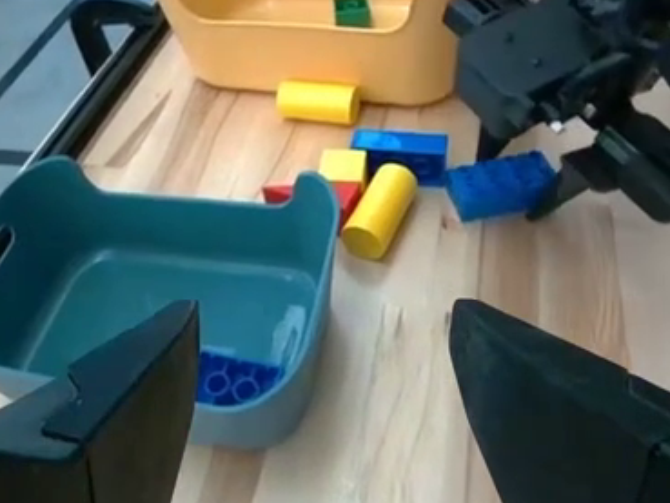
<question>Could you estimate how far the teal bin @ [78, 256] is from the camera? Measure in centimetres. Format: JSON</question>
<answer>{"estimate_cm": 40.6}</answer>
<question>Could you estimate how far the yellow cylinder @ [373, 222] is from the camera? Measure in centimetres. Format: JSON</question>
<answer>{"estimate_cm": 36.6}</answer>
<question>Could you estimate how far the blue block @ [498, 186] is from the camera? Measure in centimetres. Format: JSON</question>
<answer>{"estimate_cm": 37.1}</answer>
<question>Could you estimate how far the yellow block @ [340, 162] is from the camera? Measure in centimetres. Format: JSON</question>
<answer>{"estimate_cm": 40.1}</answer>
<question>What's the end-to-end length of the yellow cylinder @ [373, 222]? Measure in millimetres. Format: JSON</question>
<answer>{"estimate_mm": 67}</answer>
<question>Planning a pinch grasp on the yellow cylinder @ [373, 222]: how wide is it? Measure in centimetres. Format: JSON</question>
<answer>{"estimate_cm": 2.8}</answer>
